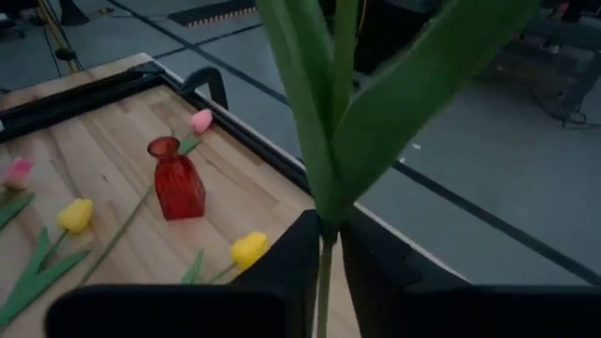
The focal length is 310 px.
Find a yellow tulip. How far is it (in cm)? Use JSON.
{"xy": [73, 217], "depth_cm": 38.3}
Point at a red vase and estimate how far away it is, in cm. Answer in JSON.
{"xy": [178, 183], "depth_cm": 38.3}
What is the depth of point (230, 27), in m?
3.078
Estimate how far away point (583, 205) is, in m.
1.542
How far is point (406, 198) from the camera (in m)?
1.565
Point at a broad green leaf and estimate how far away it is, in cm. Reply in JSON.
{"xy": [414, 87], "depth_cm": 7.8}
